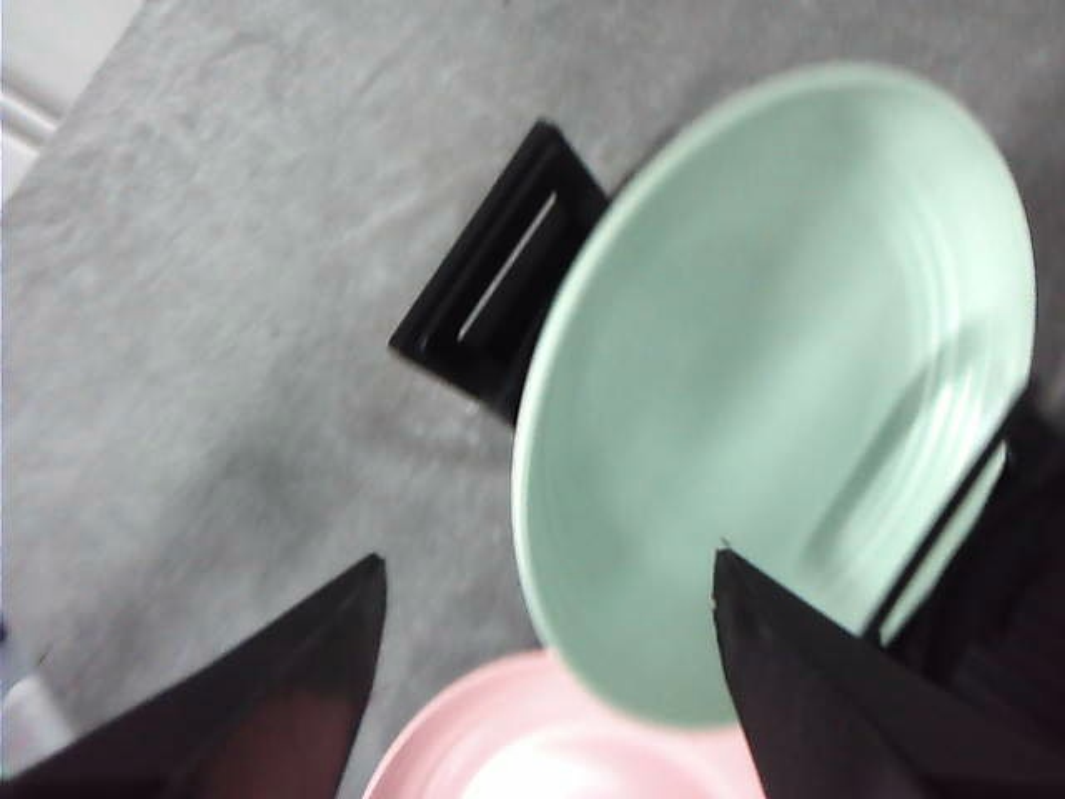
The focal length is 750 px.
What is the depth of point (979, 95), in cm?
32.5
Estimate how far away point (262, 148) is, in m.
0.507
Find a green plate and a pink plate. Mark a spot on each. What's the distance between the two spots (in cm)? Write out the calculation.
Green plate: pixel (786, 348), depth ≈ 24.0 cm
Pink plate: pixel (516, 731), depth ≈ 32.9 cm
Gap across the image ≈ 18.5 cm
Depth gap = 32.9 − 24.0 = 8.9 cm
Total distance = √(gap across the image² + depth gap²) = √(18.5² + 8.9²) = 20.5 cm
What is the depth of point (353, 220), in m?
0.456
